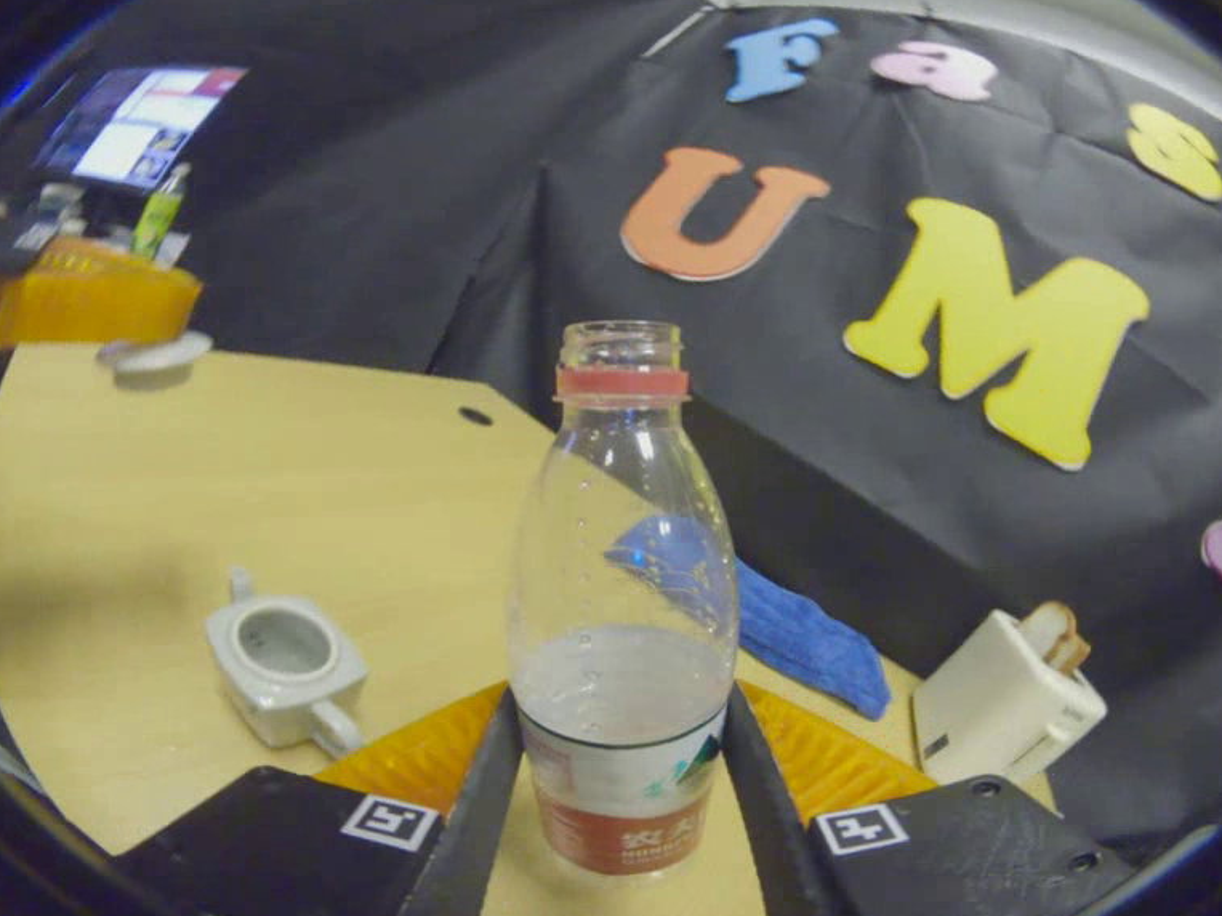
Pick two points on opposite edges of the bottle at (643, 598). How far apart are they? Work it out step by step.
Physical size ≈ 5.4 cm
Endpoints: (510, 598), (737, 598)
Apparent size = 737 − 510 = 227 px
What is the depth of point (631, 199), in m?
0.89
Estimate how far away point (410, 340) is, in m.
1.04
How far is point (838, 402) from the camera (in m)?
0.65
